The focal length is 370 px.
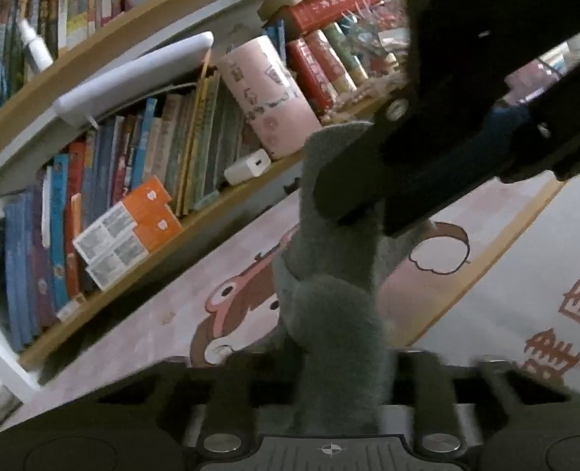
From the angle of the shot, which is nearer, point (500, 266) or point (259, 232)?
point (500, 266)

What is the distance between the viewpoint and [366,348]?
0.090 meters

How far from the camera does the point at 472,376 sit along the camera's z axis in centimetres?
7.8

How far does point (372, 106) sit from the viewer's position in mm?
521

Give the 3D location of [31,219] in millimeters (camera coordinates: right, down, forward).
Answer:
(-386, -25, 455)

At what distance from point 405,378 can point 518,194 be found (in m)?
0.191

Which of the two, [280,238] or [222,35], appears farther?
[222,35]

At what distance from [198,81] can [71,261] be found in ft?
1.034

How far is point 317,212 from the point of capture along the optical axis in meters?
0.105

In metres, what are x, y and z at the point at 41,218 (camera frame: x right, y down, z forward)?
(-0.367, -0.027, 0.458)

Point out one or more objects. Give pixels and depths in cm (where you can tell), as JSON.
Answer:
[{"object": "pink mat", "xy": [157, 323], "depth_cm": 36.7}, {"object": "grey garment", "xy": [332, 298]}]

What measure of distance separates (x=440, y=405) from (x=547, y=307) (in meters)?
0.110

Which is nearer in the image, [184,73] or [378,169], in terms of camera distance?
[378,169]

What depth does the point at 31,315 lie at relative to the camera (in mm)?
471

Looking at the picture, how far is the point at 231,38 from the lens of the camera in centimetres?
56.5

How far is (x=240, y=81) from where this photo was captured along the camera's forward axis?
17.81 inches

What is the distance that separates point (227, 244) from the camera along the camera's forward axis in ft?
1.466

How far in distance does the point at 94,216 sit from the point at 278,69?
32.6 cm
